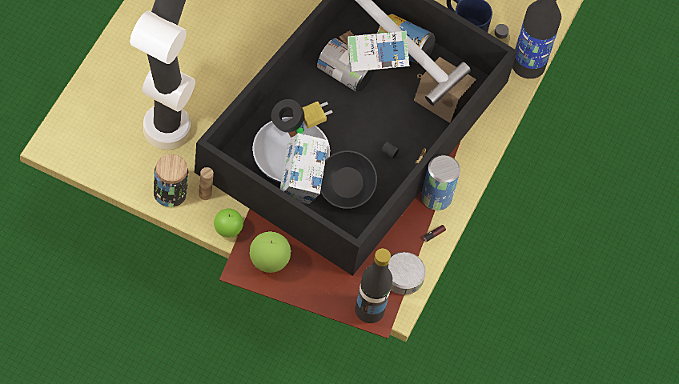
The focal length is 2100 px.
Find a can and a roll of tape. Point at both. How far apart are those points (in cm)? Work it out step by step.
Can: pixel (406, 273), depth ≈ 425.4 cm
Roll of tape: pixel (293, 122), depth ≈ 431.8 cm
Gap in the image plane ≈ 38.4 cm
Depth gap = 431.8 - 425.4 = 6.4 cm
Total distance = sqrt(gap in the image plane^2 + depth gap^2) = sqrt(38.4^2 + 6.4^2) = 38.9 cm
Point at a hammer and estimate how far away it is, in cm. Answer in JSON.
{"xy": [419, 56], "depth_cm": 441.3}
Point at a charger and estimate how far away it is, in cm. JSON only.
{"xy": [315, 114], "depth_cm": 438.2}
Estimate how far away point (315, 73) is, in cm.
451.7
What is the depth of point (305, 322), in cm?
498.4
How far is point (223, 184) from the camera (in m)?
4.325
